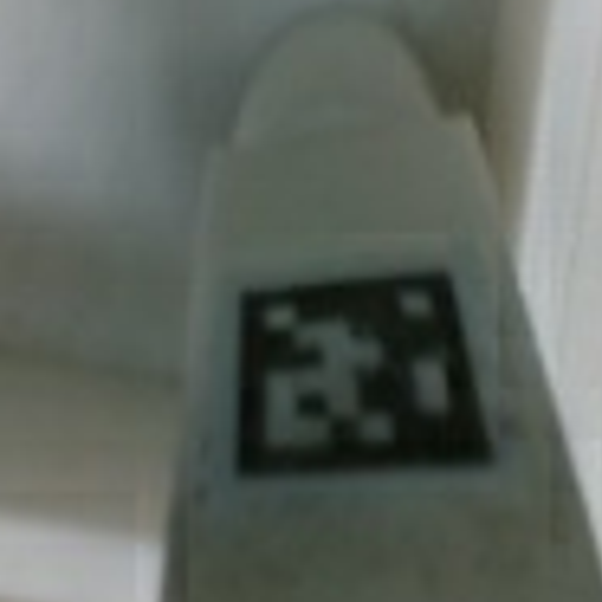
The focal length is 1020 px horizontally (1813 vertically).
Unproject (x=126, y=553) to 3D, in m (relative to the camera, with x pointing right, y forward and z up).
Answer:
(-0.022, 0.132, -0.018)

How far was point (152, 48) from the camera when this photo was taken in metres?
0.14

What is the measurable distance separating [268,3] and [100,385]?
0.132ft

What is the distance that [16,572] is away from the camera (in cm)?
13.3

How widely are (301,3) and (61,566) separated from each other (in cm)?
5.4

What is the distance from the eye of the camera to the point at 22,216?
0.15 meters

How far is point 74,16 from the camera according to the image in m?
0.14

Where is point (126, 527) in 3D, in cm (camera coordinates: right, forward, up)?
(-2.2, 13.2, -1.6)

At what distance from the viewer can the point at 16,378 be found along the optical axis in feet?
0.49

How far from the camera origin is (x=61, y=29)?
143 mm

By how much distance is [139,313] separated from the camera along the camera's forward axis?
15.2 cm

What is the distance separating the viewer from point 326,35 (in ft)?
0.46

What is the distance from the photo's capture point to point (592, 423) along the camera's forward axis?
0.13 metres

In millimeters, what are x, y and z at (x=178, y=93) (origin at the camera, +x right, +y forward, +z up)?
(-18, 145, 17)
